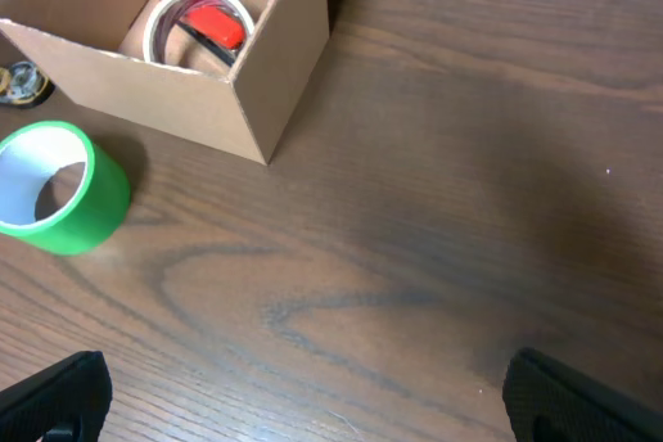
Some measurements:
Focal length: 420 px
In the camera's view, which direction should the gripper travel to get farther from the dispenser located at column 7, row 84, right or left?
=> right
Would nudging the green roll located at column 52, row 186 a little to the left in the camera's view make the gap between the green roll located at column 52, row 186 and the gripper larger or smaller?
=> larger
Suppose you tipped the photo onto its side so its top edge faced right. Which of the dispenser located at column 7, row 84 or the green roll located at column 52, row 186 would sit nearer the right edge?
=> the dispenser
